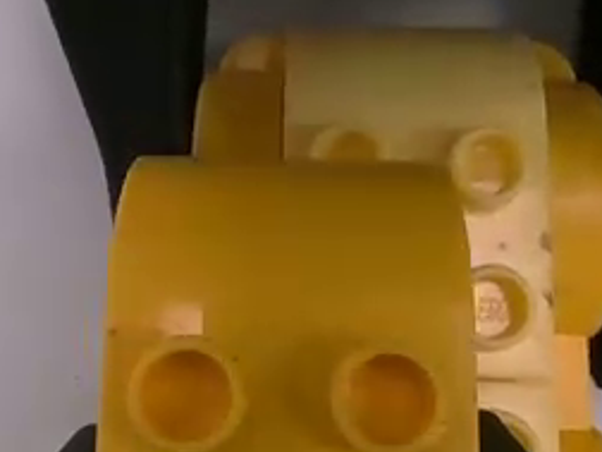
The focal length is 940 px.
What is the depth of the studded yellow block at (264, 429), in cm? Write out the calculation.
Actual size ≈ 3.0 cm
Edges: (101, 429), (474, 429)
Size in pixels = 474 - 101 = 373 px
Depth = focal length × actual size / size in pixels = 940 × 3.0 / 373 = 7.6 cm
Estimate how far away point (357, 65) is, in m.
0.109
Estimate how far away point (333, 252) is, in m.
0.082
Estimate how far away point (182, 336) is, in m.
0.078
